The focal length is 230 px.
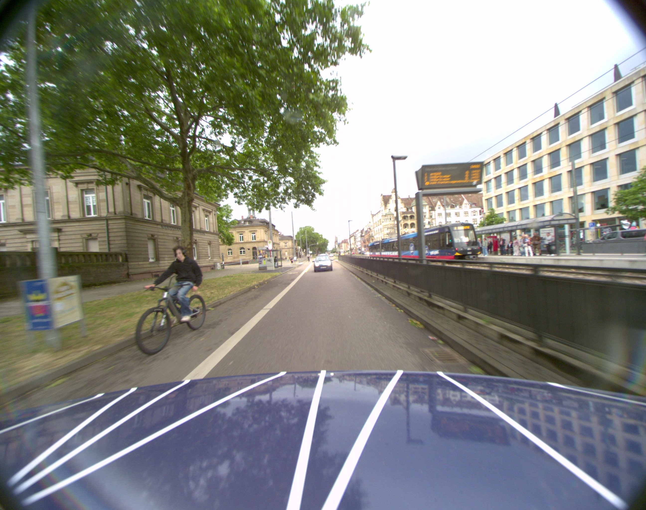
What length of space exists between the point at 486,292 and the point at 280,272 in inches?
804

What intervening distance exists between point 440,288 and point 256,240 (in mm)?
59984

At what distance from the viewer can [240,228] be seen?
6093 cm

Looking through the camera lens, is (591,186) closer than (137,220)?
No

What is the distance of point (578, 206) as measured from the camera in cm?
2737

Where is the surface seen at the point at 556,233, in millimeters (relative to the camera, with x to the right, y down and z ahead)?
(17409, -1788, 17039)

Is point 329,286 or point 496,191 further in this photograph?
point 496,191

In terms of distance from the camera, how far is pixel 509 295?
121 inches

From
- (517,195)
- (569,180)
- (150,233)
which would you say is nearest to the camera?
(150,233)

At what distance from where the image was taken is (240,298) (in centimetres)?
944

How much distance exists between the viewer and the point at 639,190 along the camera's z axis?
2053cm

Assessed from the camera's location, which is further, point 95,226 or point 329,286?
point 95,226

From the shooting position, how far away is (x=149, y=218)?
21.1 m

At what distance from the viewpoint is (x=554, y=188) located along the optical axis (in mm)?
35467

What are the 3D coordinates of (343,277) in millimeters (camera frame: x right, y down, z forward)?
(1267, 1322, 14803)

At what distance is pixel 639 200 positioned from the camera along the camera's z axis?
19982 mm

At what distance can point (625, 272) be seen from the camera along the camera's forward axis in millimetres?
10038

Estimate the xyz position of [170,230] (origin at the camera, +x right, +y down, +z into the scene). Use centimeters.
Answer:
(-1570, -271, 2312)

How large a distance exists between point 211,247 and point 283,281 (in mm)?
21318

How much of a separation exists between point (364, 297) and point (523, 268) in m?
12.4

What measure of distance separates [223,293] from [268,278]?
6.16 m

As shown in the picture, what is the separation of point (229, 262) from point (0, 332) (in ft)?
189

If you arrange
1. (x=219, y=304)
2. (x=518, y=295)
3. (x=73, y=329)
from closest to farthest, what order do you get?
(x=518, y=295), (x=73, y=329), (x=219, y=304)
